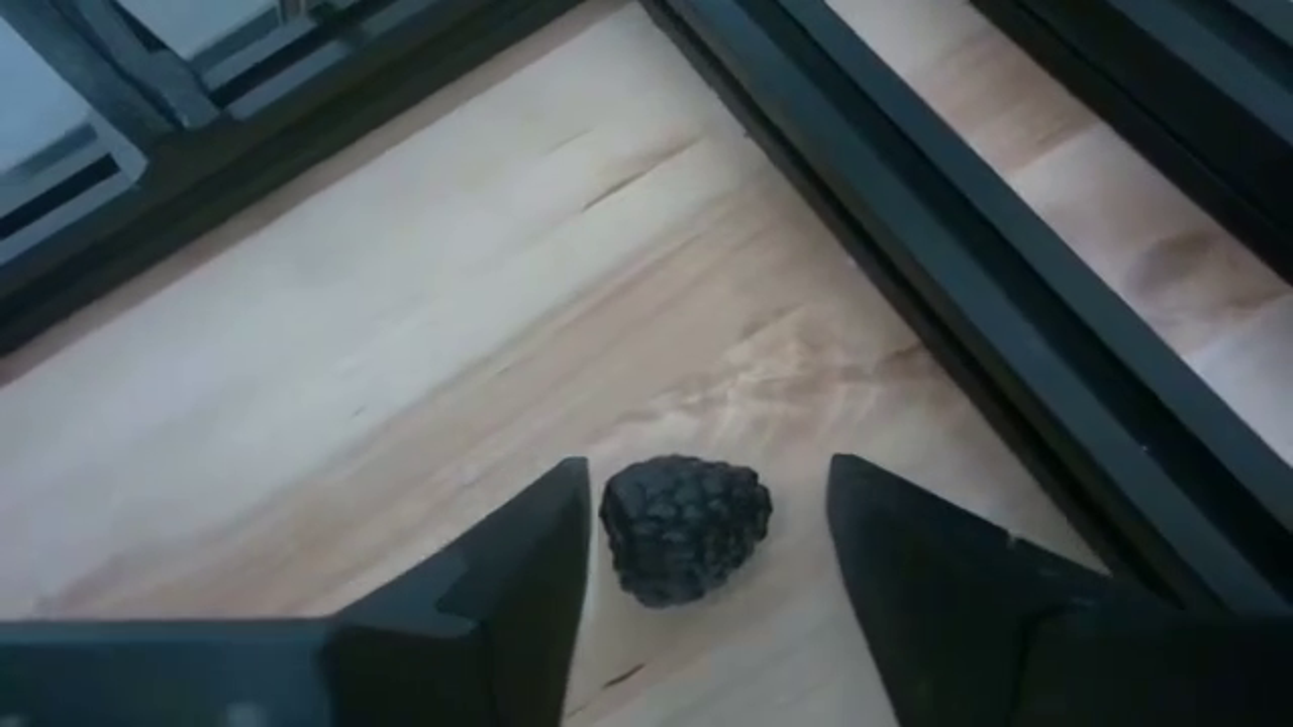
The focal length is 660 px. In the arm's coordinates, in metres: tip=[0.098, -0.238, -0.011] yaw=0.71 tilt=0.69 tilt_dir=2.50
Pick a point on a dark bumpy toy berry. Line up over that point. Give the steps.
Dark bumpy toy berry: pixel (683, 503)
Where the gripper would land: (713, 478)
Gap right in the picture ≈ -0.004 m
Gap up in the picture ≈ -0.005 m
Picture right, in the arm's axes = (cos(yaw), sin(yaw)) = (cos(0.71), sin(0.71)) = (0.758, 0.652)
Picture up, in the arm's axes = (-sin(yaw), cos(yaw)) = (-0.652, 0.758)
Move = gap right × picture right + gap up × picture up = -0.004 × (0.758, 0.652) + (-0.005) × (-0.652, 0.758) = (0.000, -0.006) m
Target = tip + move = (0.098, -0.238) + (0.000, -0.006) = (0.098, -0.244) m
Distance to move = √(0.000² + (-0.006)²) = 0.006 m
Lined up to begin with (within 0.02 m)? 0.006 < 0.02, so yes
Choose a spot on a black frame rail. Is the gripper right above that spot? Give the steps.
Black frame rail: pixel (1178, 63)
Where the gripper would land: (713, 478)
Gap right in the picture ≈ 0.080 m
Gap up in the picture ≈ 0.066 m
Picture right, in the arm's axes = (cos(yaw), sin(yaw)) = (cos(0.71), sin(0.71)) = (0.758, 0.652)
Picture up, in the arm's axes = (-sin(yaw), cos(yaw)) = (-0.652, 0.758)
Move = gap right × picture right + gap up × picture up = 0.080 × (0.758, 0.652) + 0.066 × (-0.652, 0.758) = (0.018, 0.102) m
Target = tip + move = (0.098, -0.238) + (0.018, 0.102) = (0.116, -0.136) m
Distance to move = √(0.018² + 0.102²) = 0.104 m
Lined up (within 0.02 m)? 0.104 ≥ 0.02, so no
